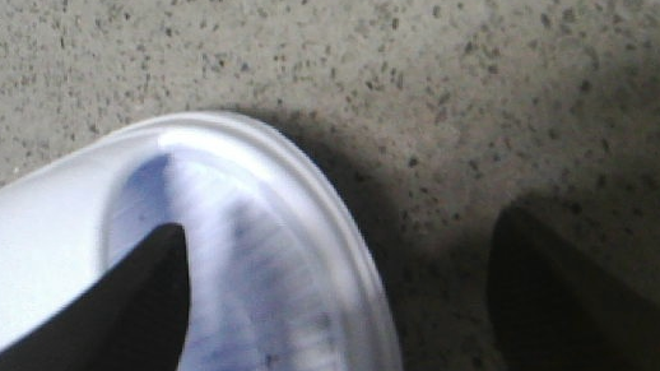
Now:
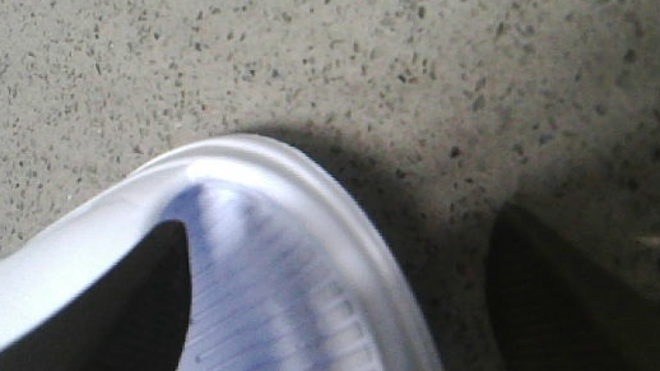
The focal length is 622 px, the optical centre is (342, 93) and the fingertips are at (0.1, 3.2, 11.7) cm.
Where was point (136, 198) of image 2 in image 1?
[105, 160]
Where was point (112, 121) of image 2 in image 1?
[71, 97]
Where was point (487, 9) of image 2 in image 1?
[457, 28]
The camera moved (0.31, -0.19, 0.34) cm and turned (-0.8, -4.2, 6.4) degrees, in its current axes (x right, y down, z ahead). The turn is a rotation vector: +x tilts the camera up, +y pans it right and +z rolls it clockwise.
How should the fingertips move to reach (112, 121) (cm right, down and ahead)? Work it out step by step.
In image 1: (71, 97)
Lens distortion: small
Corrected for the turn = (71, 97) rotated by (0.8, 4.2, -6.4) degrees = (125, 115)
Parallax in x = 125 - 112 = 13 px
Pixels from centre = 125 - 342 = -217 px
Depth = (focal length * move right - pixels from centre * move ahead) / parallax = (622 * 0.31 - (-217) * 0.34) / 13 = (192.82 - (-73.78)) / 13 = 266.6 / 13 = 20.5 cm
Right of the camera = (x - centre x) * depth / focal length = (112 - 342) * 20.5 / 622 = -7.6 cm
Down from the camera = (y - centre y) * depth / focal length = (121 - 93) * 20.5 / 622 = 0.9 cm
Offset = (right, down, depth) - fingertips = (-7.6, 0.9, 20.5) - (0.1, 3.2, 11.7) = (-7.7, -2.3, 8.8) cm
Would closing now pinch that exact spot? no
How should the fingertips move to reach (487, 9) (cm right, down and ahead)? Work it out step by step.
In image 1: (457, 28)
Lens distortion: small
Corrected for the turn = (457, 28) rotated by (0.8, 4.2, -6.4) degrees = (496, 3)
Parallax in x = 496 - 487 = 9 px, too small to triangulate
Depth ≈ 14.0 cm
Right of the camera = (x - centre x) * depth / focal length = (487 - 342) * 14.0 / 622 = 3.3 cm
Down from the camera = (y - centre y) * depth / focal length = (9 - 93) * 14.0 / 622 = -1.9 cm
Offset = (right, down, depth) - fingertips = (3.3, -1.9, 14.0) - (0.1, 3.2, 11.7) = (3.2, -5.1, 2.3) cm
Would closing now pinch that exact spot? no
